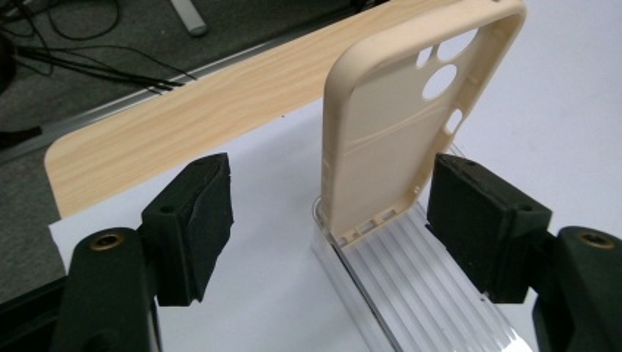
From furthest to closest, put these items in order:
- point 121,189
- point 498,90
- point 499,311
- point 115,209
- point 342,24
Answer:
point 342,24, point 498,90, point 121,189, point 115,209, point 499,311

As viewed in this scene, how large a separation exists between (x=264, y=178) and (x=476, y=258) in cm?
19.8

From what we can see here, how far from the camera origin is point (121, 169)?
0.282 m

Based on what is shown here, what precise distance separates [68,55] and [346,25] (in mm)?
1218

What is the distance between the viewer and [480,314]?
22.2cm

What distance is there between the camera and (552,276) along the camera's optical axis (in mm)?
67

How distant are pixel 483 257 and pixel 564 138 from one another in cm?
29.1

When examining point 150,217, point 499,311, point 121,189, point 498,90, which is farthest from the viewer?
point 498,90

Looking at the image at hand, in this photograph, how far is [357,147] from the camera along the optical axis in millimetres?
147

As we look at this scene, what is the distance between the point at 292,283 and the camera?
0.226 metres

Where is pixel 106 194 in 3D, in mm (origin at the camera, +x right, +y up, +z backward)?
(-175, -16, -272)

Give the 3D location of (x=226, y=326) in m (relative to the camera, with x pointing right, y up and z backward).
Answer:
(-0.056, -0.101, -0.212)

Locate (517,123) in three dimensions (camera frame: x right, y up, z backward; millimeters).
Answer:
(195, 49, -299)

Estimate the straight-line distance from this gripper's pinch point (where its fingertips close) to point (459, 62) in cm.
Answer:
7.8

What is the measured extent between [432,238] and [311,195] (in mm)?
99

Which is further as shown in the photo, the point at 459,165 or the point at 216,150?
the point at 216,150

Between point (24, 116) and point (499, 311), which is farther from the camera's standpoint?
point (24, 116)

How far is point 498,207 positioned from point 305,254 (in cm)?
17.6

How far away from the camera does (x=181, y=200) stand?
7.6 centimetres

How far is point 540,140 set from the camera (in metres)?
0.291

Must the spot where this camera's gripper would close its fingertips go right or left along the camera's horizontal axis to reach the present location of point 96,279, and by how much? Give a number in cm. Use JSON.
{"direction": "left", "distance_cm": 5.0}

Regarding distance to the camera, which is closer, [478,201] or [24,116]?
[478,201]

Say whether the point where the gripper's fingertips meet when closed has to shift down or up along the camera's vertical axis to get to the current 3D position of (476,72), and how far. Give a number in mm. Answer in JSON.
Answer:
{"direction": "up", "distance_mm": 48}

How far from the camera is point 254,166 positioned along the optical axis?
26.7 centimetres

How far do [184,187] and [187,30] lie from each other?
1.338 metres

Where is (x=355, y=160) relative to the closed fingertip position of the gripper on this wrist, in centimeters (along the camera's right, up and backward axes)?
(1.2, 0.9, -4.5)

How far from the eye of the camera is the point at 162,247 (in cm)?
7.2
